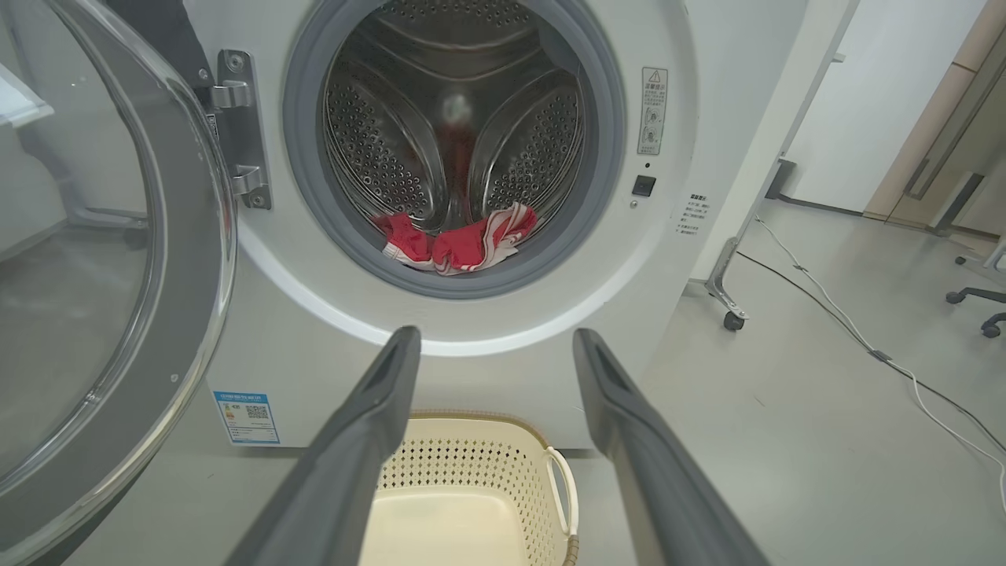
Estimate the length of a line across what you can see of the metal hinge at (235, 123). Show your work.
Real size ≈ 13.7 cm
Endpoints: (224, 49), (249, 207)
Size in the image = √((249 - 224)² + (207 - 49)²) = 160 px
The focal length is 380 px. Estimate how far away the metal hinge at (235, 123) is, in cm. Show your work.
Distance = focal length · real size / size in the image = 380 · 13.7 / 160 = 32.5 cm
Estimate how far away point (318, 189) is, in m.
0.372
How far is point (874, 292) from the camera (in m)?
1.616
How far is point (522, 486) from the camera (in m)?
0.508
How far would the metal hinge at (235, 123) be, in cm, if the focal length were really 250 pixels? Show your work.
Distance = focal length · real size / size in the image = 250 · 13.7 / 160 = 21.4 cm
